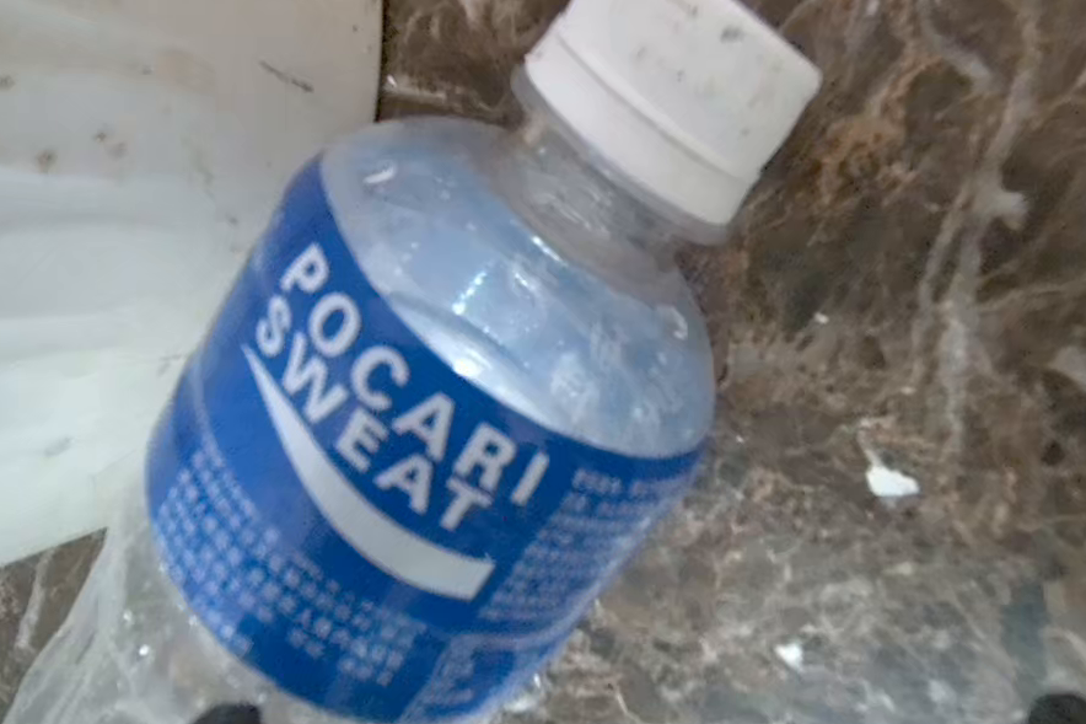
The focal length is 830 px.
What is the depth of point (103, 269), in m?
0.120
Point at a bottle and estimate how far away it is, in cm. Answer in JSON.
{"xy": [430, 430], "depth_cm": 8.3}
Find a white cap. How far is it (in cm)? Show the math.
Pixel: (676, 82)
Edge pixels: (569, 1), (769, 156)
Size in pixels = sqrt((769 - 569)**2 + (156 - 1)**2) = 253 px
Real size ~ 2.7 cm
Depth = focal length * real size / size in pixels = 830 * 2.7 / 253 = 8.9 cm
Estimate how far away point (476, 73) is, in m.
0.153
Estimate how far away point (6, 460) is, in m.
0.125
